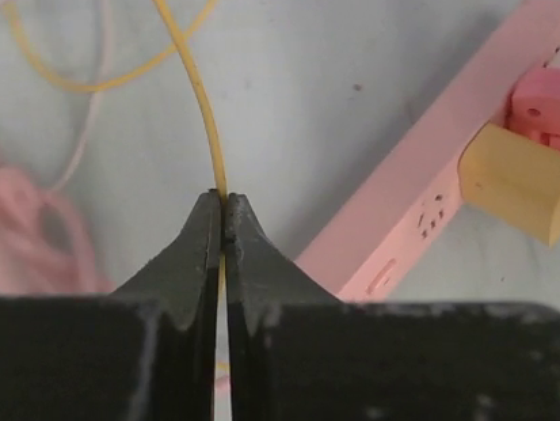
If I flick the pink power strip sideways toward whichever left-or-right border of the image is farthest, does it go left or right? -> left
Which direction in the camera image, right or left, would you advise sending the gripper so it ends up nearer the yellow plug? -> right
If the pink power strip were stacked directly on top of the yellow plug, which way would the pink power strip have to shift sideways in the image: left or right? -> right
